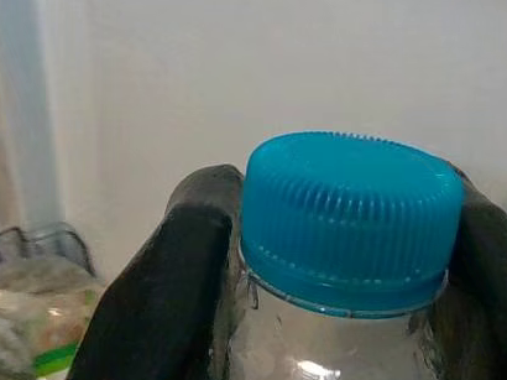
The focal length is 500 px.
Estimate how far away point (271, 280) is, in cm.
6.7
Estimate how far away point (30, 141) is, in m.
0.281
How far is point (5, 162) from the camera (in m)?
0.296
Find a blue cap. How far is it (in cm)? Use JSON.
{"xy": [351, 215], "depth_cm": 6.1}
